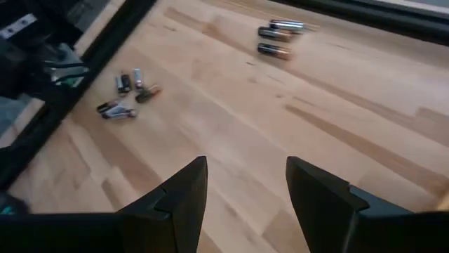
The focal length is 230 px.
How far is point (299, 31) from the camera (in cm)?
31.5
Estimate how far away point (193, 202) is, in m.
0.076
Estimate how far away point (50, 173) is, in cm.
44.8
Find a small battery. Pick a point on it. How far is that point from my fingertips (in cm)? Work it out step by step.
Where the fingertips would meet: at (250, 165), depth ≈ 10.9 cm
Small battery: at (279, 52), depth ≈ 30.8 cm
Ahead = object depth - fingertip depth = 30.8 - 10.9 = 19.9 cm
Right of the fingertips ≈ 5.8 cm
Down from the fingertips ≈ -11.9 cm
Straight-line distance = √(ahead² + right² + down²) = √(19.9² + 5.8² + (-11.9)²) = 23.9 cm
